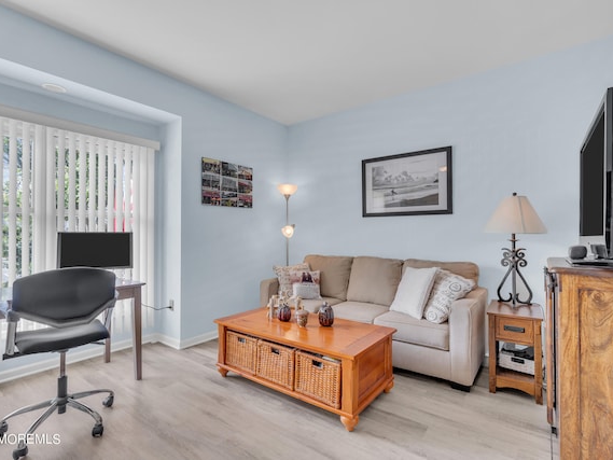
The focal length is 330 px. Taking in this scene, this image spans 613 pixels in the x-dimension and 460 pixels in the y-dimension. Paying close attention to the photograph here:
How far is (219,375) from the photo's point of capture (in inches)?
102

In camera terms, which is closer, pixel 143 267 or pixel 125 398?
pixel 125 398

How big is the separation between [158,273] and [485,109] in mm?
3571

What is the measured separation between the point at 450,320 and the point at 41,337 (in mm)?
2626

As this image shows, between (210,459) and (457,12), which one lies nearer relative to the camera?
(210,459)

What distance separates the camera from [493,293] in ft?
9.72

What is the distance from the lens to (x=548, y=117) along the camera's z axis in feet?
8.97

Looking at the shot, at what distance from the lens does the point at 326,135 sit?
4079 millimetres

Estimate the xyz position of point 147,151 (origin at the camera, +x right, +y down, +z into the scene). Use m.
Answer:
(-1.64, -0.81, 3.31)

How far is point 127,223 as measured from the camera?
10.3ft

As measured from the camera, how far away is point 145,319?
3.31 m

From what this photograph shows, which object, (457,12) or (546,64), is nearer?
(457,12)

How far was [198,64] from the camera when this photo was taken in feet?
9.30

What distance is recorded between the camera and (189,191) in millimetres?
3287

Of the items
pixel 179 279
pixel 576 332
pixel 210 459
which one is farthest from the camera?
pixel 179 279

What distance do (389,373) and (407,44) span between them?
2.48 meters

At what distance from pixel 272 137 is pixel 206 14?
82.3 inches

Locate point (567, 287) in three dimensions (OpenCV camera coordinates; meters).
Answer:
(0.85, 0.19, 1.09)

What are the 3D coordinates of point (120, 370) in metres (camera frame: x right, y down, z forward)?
(-1.55, 1.17, 2.67)

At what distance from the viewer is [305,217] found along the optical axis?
4.26 metres

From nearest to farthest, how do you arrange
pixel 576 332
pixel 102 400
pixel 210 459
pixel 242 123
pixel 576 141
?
pixel 576 332 → pixel 210 459 → pixel 102 400 → pixel 576 141 → pixel 242 123

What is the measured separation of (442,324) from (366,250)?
4.49 feet

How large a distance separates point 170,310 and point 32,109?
83.0 inches
